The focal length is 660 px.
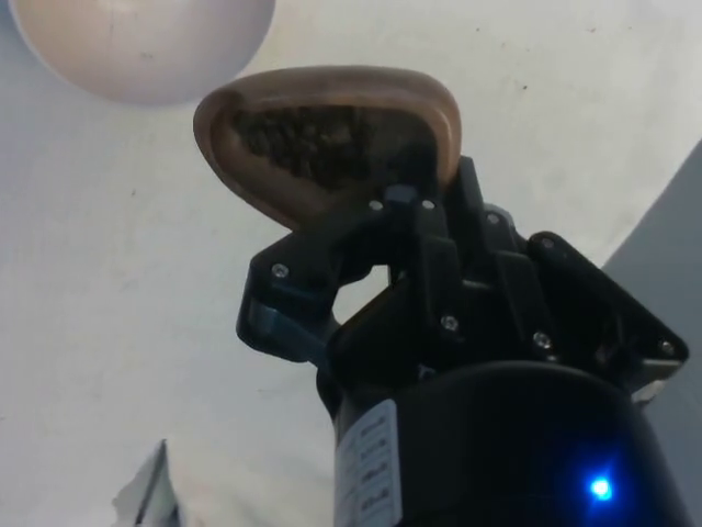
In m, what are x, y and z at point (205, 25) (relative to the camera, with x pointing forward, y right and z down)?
(0.356, -0.078, -0.132)

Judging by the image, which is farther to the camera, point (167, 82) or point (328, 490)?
point (328, 490)

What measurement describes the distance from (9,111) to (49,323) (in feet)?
0.582

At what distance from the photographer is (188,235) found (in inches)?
19.01

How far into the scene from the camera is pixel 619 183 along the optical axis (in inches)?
24.88

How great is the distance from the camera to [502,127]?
0.525 meters

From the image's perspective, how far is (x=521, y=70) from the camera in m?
0.490

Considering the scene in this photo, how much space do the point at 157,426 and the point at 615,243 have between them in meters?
0.500

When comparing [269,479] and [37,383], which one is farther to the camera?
[269,479]

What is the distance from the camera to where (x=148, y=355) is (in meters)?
0.558

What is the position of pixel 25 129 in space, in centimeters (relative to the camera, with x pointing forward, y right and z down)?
(38.3, -18.6, -8.3)

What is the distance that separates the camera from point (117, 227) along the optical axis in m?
0.455

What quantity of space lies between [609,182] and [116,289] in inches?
17.46

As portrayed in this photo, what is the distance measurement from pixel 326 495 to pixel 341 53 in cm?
63.7

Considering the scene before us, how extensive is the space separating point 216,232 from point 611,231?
41.3 cm

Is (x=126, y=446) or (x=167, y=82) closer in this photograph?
(x=167, y=82)

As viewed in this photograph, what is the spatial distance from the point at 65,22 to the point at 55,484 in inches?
18.57

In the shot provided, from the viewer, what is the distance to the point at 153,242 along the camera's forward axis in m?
0.475

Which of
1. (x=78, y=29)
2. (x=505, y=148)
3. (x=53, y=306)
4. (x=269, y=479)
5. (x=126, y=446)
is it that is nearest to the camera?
(x=78, y=29)

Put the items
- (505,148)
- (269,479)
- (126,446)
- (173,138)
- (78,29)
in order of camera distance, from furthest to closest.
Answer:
1. (269,479)
2. (126,446)
3. (505,148)
4. (173,138)
5. (78,29)

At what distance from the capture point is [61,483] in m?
0.641

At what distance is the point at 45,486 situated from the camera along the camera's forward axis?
63.4cm

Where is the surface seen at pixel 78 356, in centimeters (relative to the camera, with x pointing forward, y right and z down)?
(52.8, -21.6, 6.4)
